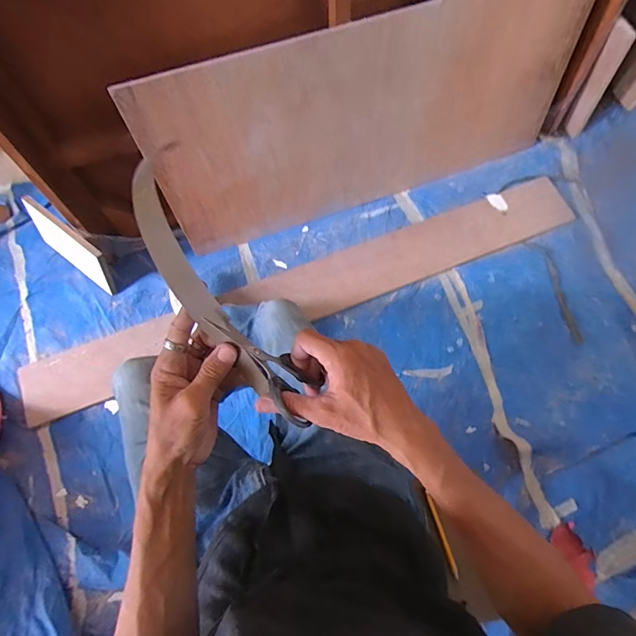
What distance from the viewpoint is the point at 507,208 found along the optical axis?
1.29m

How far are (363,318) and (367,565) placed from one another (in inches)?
33.06

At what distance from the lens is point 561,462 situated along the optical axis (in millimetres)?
1026

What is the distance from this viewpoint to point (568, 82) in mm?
1268

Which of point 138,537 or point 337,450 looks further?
point 337,450

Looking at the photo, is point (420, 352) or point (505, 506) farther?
point (420, 352)

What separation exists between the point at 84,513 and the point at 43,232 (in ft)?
2.94

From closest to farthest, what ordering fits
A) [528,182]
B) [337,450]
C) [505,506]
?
[505,506] → [337,450] → [528,182]

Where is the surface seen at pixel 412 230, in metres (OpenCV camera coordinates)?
(0.307, -0.282, 1.293)

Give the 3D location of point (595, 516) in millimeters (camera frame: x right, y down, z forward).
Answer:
(687, 491, 986)

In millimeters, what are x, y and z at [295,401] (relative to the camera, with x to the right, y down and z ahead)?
(-19, 72, 342)

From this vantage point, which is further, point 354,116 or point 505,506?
point 354,116

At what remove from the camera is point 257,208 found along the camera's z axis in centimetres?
123.5

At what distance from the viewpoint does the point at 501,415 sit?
1.08 meters

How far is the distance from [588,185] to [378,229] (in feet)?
2.65

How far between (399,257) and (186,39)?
33.27 inches

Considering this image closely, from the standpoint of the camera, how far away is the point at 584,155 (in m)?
1.44

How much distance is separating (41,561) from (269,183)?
1142 millimetres

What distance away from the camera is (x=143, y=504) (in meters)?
0.34

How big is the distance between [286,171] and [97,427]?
2.912ft

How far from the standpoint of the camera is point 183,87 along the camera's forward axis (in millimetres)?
908

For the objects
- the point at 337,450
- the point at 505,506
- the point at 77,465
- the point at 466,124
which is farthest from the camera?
the point at 466,124

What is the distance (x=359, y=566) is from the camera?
37.4 centimetres
